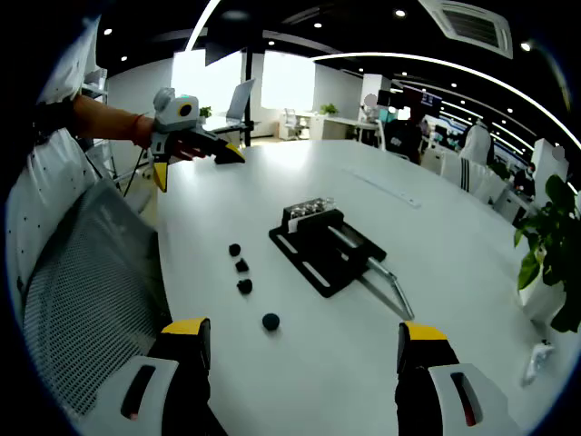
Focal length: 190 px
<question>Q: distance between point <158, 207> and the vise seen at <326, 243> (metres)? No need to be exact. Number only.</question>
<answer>0.39</answer>
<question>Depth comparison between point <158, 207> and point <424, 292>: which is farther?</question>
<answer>point <158, 207></answer>
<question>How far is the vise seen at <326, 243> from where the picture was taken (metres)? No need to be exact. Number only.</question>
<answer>0.29</answer>
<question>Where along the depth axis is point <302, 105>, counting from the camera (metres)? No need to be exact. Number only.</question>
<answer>4.48</answer>
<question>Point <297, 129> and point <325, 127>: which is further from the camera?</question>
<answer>point <297, 129></answer>
